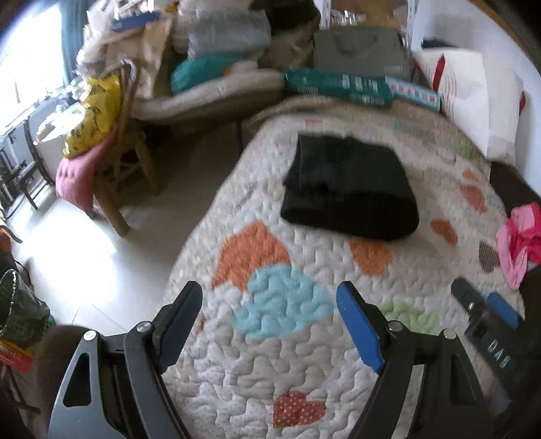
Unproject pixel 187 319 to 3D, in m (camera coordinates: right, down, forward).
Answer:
(-0.039, 0.043, 0.085)

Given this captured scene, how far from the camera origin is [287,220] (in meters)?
0.255

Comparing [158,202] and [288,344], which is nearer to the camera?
[288,344]

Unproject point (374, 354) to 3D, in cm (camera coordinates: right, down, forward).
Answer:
(3.9, 4.7, 5.9)

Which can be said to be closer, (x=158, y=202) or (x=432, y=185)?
(x=432, y=185)

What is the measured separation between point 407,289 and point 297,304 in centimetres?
13.8

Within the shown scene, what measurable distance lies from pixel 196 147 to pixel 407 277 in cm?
121.4

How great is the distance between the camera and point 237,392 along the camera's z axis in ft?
0.467

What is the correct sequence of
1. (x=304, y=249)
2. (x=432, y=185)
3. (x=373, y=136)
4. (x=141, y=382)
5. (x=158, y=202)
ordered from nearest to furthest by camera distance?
(x=141, y=382) < (x=304, y=249) < (x=432, y=185) < (x=373, y=136) < (x=158, y=202)

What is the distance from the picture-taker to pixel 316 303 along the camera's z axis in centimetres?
19.8

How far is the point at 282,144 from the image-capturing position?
401 mm

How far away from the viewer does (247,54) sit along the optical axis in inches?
22.93

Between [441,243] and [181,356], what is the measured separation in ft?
1.257

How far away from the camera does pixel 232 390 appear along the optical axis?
5.67 inches

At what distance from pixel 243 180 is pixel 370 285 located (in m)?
0.255

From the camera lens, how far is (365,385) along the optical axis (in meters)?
0.137

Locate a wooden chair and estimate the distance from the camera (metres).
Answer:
(125, 176), 0.651 metres

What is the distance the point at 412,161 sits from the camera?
34.0 centimetres

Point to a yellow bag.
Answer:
(91, 115)
